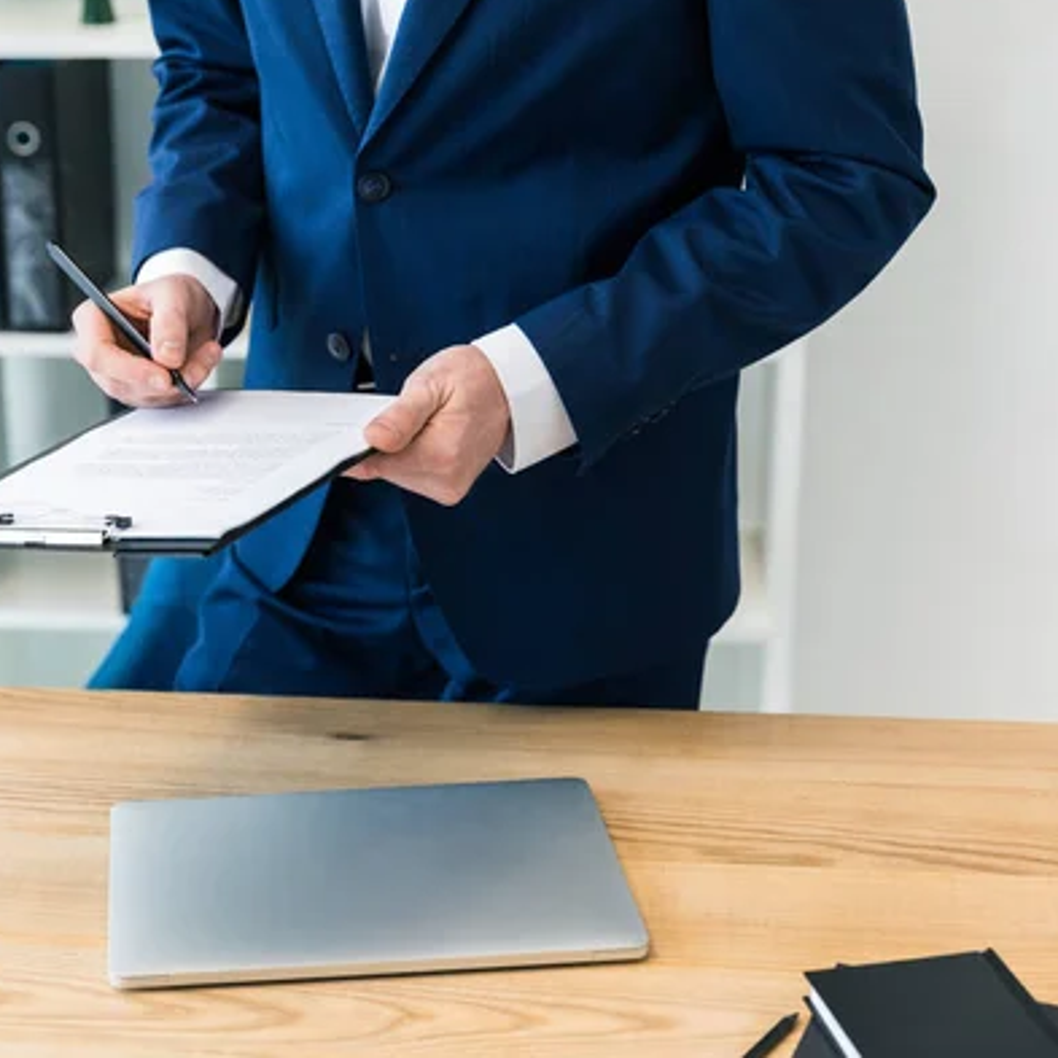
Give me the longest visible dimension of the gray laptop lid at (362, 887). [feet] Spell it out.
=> one foot
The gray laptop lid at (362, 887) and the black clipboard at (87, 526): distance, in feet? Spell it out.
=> one foot
